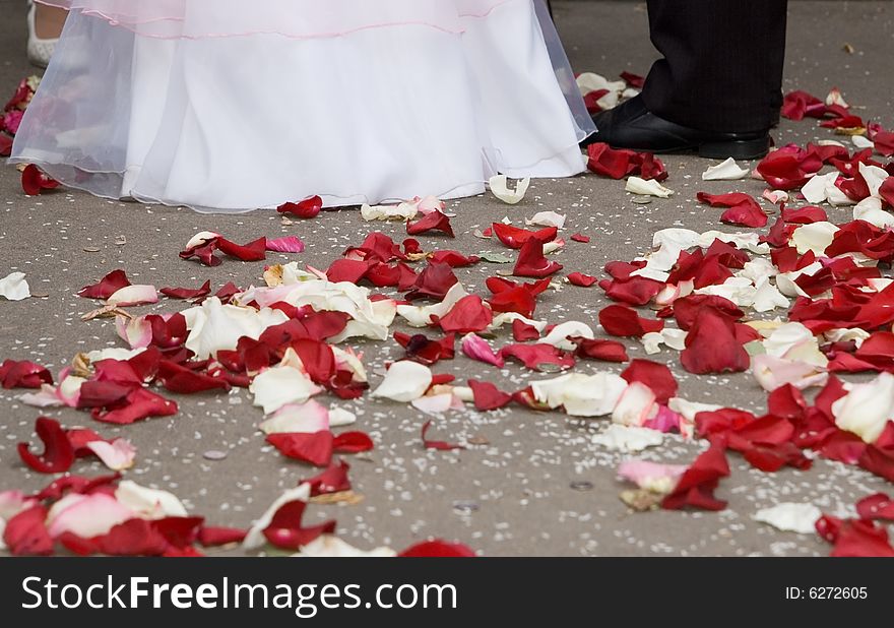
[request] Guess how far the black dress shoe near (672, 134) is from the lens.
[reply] approx. 8.9 feet
